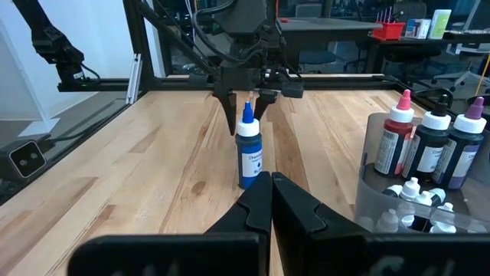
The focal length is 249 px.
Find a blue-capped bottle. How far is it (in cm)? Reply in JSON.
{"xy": [246, 154], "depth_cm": 31.3}
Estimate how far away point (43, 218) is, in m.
0.300
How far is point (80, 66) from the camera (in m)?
0.775
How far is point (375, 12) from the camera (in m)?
2.562
